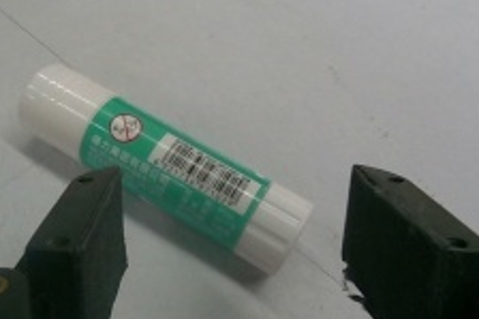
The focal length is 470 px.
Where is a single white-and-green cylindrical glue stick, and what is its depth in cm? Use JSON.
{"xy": [163, 168], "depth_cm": 13.8}
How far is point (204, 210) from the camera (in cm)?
13.6
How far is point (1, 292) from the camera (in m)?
0.066
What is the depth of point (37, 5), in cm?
20.9
